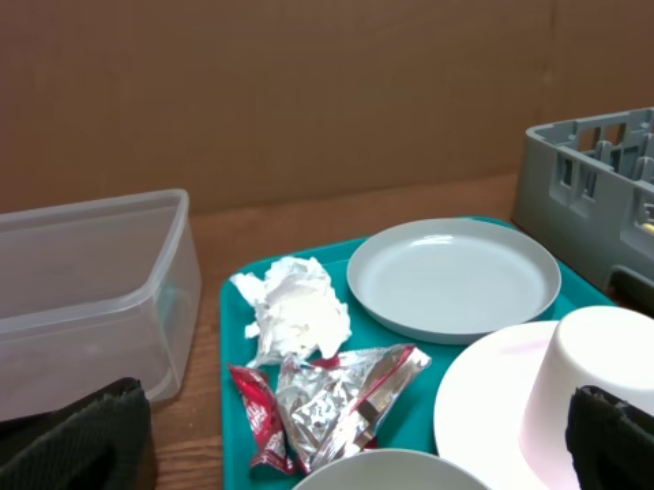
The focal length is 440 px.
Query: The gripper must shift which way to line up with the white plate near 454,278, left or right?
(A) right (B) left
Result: A
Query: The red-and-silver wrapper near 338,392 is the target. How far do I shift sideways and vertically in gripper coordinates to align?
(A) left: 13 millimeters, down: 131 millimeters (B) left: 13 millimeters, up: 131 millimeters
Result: A
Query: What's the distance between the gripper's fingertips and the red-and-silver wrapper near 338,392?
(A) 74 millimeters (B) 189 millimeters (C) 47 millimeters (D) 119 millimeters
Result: B
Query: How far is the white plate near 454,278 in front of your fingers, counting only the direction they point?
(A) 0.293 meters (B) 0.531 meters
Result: A
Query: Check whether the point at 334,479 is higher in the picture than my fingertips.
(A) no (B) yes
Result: A
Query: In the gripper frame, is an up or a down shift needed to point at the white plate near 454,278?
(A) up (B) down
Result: B
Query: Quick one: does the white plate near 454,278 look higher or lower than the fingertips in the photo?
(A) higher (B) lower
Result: A
